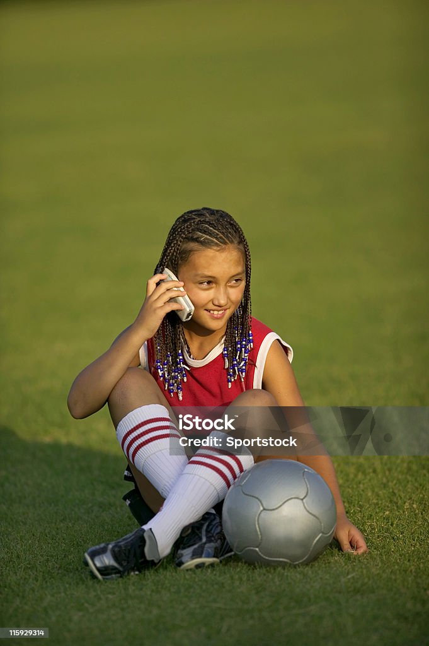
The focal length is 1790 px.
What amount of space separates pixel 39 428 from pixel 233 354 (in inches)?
201

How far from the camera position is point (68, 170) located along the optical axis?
40.2 meters

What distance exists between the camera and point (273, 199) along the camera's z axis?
34781mm

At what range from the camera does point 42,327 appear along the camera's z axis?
2020cm

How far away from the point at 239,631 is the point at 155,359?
2.55 meters

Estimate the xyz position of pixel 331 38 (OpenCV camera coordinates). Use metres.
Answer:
(3.12, -7.60, 47.87)

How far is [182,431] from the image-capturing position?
784 centimetres

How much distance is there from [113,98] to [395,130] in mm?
9131

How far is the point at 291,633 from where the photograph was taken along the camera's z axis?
5.66 meters

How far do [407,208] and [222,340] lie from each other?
24.7 m

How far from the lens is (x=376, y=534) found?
794cm

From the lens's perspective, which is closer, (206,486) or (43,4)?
(206,486)

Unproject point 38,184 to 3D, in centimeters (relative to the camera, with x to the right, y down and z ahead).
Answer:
(-382, -299, 3869)

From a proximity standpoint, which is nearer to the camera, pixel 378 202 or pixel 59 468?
pixel 59 468

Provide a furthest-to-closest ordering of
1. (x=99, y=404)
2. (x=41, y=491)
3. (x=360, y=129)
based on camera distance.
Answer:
(x=360, y=129) > (x=41, y=491) > (x=99, y=404)

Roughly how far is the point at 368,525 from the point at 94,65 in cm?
4335

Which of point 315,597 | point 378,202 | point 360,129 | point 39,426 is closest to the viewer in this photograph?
point 315,597

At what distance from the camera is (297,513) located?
21.9 feet

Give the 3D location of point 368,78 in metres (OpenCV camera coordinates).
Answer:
(4.13, -6.53, 47.78)

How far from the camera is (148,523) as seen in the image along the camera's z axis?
6.81 meters

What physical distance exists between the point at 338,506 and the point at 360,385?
6.87m

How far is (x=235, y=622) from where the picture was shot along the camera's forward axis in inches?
229
